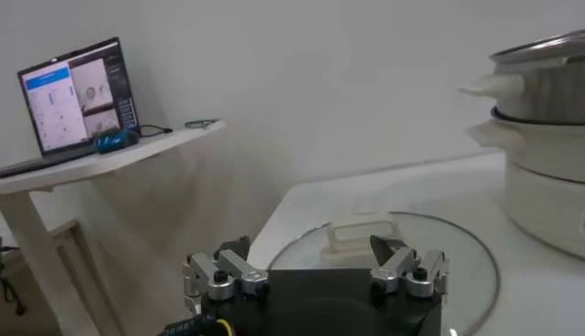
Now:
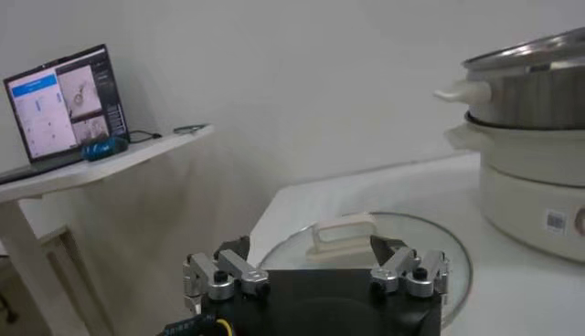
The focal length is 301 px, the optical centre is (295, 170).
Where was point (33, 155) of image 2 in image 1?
[45, 148]
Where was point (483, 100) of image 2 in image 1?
[516, 94]
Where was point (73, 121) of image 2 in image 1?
[85, 115]
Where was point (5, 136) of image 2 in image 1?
[18, 129]
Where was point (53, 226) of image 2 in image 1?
[63, 219]
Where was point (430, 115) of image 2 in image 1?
[448, 113]
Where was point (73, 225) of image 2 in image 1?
[83, 218]
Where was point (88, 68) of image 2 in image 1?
[100, 61]
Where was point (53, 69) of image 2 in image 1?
[66, 62]
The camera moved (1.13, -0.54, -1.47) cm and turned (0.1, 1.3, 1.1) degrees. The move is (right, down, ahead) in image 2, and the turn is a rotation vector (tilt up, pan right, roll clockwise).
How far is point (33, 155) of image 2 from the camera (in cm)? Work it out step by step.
Same point in image 1: (45, 148)
Lens distortion: small
Corrected for the turn = (45, 148) rotated by (-0.1, -1.3, -1.1) degrees = (33, 153)
Parallax in y = 153 - 155 = -2 px, too small to triangulate
Depth ~ 84.9 cm
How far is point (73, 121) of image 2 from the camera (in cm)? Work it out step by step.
Same point in image 1: (85, 115)
Lens distortion: small
Corrected for the turn = (85, 115) rotated by (-0.1, -1.3, -1.1) degrees = (74, 119)
Parallax in y = 119 - 121 = -2 px, too small to triangulate
Depth ~ 79.9 cm
